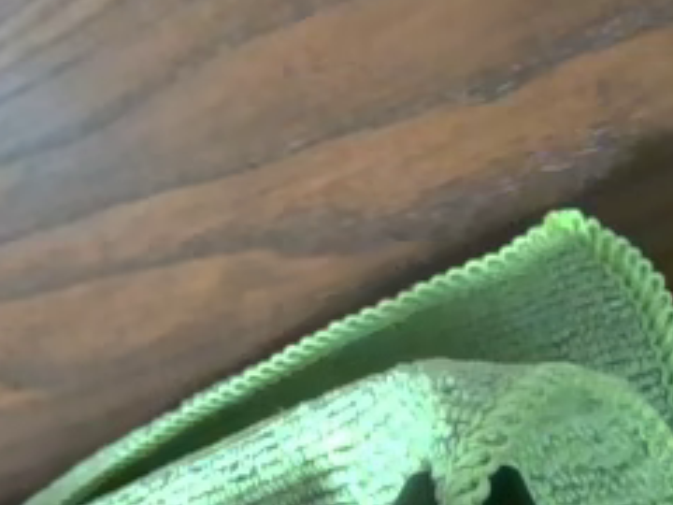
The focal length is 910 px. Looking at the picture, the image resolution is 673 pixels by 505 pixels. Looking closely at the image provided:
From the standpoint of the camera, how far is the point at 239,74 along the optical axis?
179 millimetres

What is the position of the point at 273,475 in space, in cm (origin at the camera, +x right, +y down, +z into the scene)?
(-0.9, 3.5, 14.9)

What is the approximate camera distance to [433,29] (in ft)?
0.502

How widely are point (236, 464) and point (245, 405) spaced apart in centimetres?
1.9

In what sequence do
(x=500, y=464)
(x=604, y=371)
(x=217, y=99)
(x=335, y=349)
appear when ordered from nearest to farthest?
(x=500, y=464)
(x=604, y=371)
(x=335, y=349)
(x=217, y=99)

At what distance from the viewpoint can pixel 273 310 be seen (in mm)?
170

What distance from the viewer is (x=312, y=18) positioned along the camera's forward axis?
0.555 feet

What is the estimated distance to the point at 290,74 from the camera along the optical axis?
17.2cm

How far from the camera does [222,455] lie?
154 millimetres

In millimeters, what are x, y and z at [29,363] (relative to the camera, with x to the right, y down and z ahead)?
(-66, 24, 211)

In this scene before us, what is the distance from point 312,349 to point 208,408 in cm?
2.7

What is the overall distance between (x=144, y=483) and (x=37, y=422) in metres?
0.053

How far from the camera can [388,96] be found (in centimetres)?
15.8

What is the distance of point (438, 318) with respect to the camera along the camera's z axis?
0.479 ft

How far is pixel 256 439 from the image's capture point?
15.0cm

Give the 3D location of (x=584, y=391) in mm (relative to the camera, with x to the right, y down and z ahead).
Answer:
(33, 18, 118)

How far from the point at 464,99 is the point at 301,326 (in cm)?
5.0

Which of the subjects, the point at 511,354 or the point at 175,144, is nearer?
the point at 511,354

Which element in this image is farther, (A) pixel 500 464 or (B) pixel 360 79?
(B) pixel 360 79

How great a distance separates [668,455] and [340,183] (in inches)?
2.91

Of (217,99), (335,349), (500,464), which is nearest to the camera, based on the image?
(500,464)

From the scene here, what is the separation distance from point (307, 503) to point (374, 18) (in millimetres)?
83

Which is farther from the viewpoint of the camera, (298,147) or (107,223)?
(107,223)
